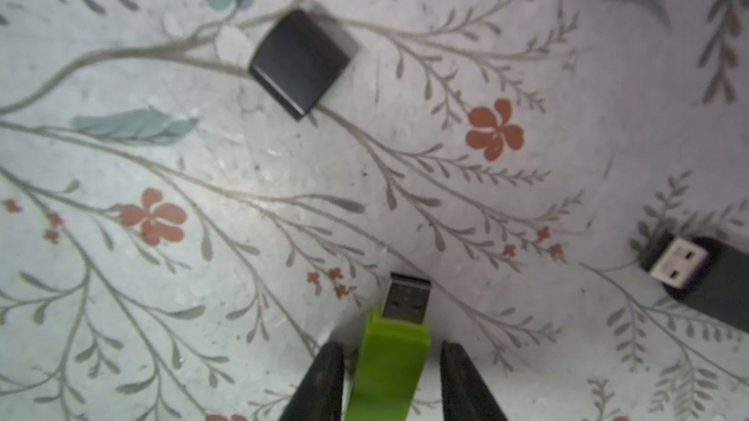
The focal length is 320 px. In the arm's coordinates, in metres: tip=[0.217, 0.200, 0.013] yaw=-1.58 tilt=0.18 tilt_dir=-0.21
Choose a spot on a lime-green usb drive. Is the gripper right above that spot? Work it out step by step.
Lime-green usb drive: pixel (387, 377)
Going straight down, the gripper lands at: (394, 363)
Offset right in the picture ≈ -0.003 m
Offset up in the picture ≈ 0.002 m
Picture right, in the arm's axes = (cos(yaw), sin(yaw)) = (cos(-1.58), sin(-1.58)) = (-0.009, -1.000)
Picture up, in the arm's axes = (-sin(yaw), cos(yaw)) = (1.000, -0.009)
Move = offset right * picture right + offset up * picture up = -0.003 * (-0.009, -1.000) + 0.002 * (1.000, -0.009) = (0.002, 0.003) m
Goal = tip + move = (0.217, 0.200) + (0.002, 0.003) = (0.219, 0.203) m
Distance to move = sqrt(0.002^2 + 0.003^2) = 0.004 m
Lined up (within 0.02 m)? 0.004 < 0.02, so yes
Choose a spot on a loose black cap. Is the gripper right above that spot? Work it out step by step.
Loose black cap: pixel (299, 62)
Going straight down, the gripper lands at: (394, 363)
Offset right in the picture ≈ -0.021 m
Offset up in the picture ≈ 0.080 m
Picture right, in the arm's axes = (cos(yaw), sin(yaw)) = (cos(-1.58), sin(-1.58)) = (-0.009, -1.000)
Picture up, in the arm's axes = (-sin(yaw), cos(yaw)) = (1.000, -0.009)
Move = offset right * picture right + offset up * picture up = -0.021 * (-0.009, -1.000) + 0.080 * (1.000, -0.009) = (0.080, 0.020) m
Goal = tip + move = (0.217, 0.200) + (0.080, 0.020) = (0.297, 0.220) m
Distance to move = sqrt(0.080^2 + 0.020^2) = 0.082 m
Lined up (within 0.02 m)? 0.082 >= 0.02, so no
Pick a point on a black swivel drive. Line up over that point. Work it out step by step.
Black swivel drive: pixel (735, 288)
Going straight down, the gripper lands at: (394, 363)
Offset right in the picture ≈ 0.093 m
Offset up in the picture ≈ 0.027 m
Picture right, in the arm's axes = (cos(yaw), sin(yaw)) = (cos(-1.58), sin(-1.58)) = (-0.009, -1.000)
Picture up, in the arm's axes = (-sin(yaw), cos(yaw)) = (1.000, -0.009)
Move = offset right * picture right + offset up * picture up = 0.093 * (-0.009, -1.000) + 0.027 * (1.000, -0.009) = (0.026, -0.093) m
Goal = tip + move = (0.217, 0.200) + (0.026, -0.093) = (0.243, 0.107) m
Distance to move = sqrt(0.026^2 + (-0.093)^2) = 0.097 m
Lined up to begin with (within 0.02 m)? 0.097 >= 0.02, so no
